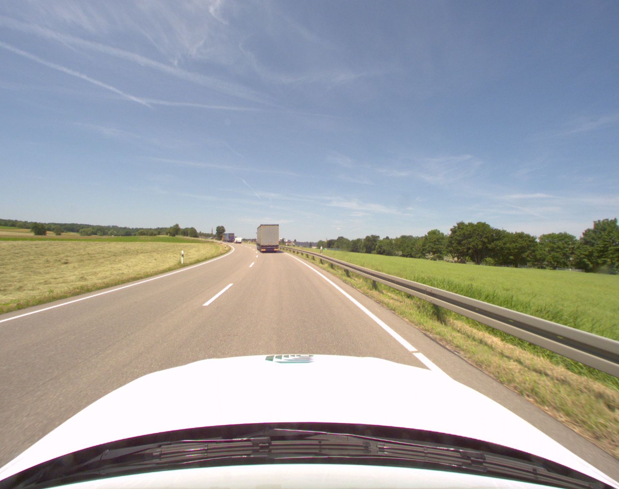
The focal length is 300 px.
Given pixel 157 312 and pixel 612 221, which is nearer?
pixel 157 312

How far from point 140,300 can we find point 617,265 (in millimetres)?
109367

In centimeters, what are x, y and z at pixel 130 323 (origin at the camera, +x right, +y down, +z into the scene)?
(-348, 151, 544)

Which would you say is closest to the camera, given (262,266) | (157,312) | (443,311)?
(443,311)

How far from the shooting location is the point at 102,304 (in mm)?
7316

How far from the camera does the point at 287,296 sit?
27.5 ft

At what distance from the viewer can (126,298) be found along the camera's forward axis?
324 inches

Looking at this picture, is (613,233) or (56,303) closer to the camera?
(56,303)

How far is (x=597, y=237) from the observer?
282 feet

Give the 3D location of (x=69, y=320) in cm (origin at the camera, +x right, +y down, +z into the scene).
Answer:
(-492, 154, 565)

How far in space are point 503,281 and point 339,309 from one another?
2114cm

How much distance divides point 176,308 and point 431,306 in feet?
18.3

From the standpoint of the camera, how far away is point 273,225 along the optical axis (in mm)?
40176

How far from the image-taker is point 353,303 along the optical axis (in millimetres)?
7398

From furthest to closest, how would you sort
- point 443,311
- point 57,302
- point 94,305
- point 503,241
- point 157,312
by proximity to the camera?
point 503,241 → point 57,302 → point 94,305 → point 157,312 → point 443,311

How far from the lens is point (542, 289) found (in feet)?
64.9

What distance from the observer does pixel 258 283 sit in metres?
11.2

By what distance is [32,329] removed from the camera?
502cm

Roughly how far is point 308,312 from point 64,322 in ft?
16.1

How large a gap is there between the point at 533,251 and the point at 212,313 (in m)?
95.2

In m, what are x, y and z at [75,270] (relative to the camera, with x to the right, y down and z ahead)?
(-19.37, 2.15, 22.79)

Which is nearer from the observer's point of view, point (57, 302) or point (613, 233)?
point (57, 302)

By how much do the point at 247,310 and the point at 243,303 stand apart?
0.88 meters
